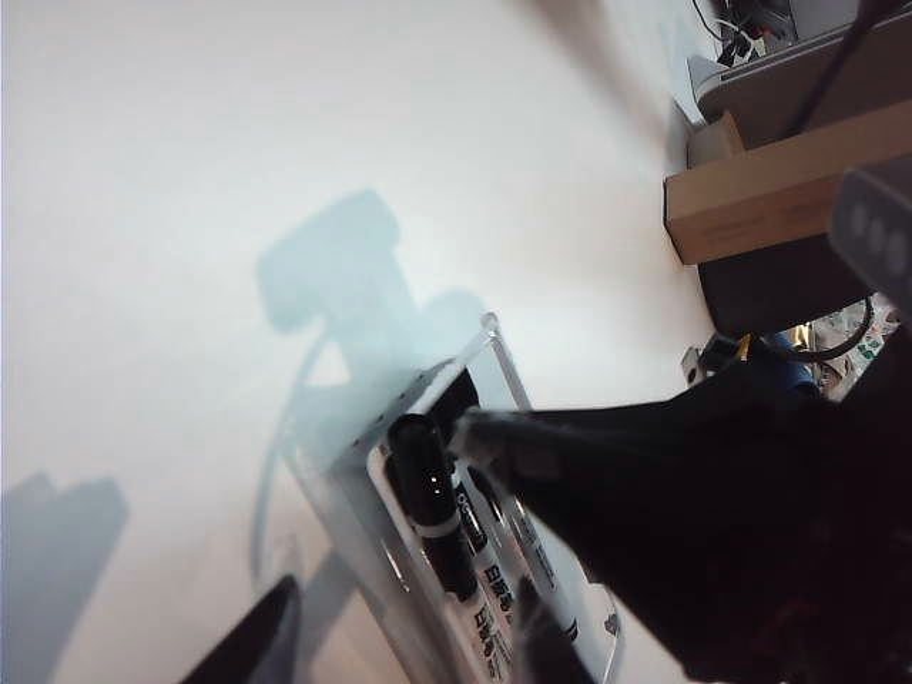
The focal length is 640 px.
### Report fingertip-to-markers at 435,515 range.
94 millimeters

